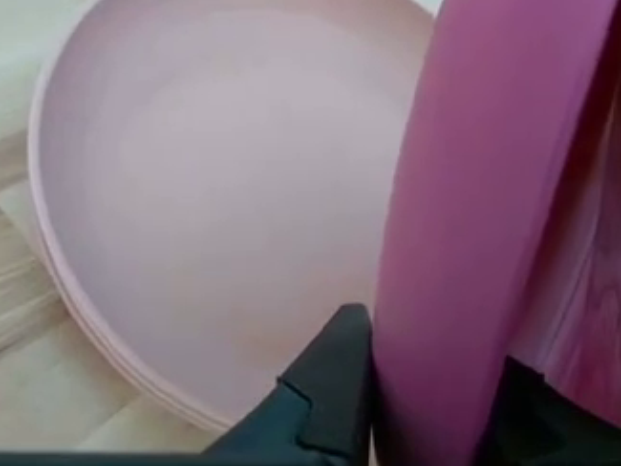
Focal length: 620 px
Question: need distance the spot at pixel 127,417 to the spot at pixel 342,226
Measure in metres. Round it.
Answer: 0.11 metres

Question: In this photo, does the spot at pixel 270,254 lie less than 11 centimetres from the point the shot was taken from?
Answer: no

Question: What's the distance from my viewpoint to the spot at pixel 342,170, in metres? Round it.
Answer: 0.26 metres

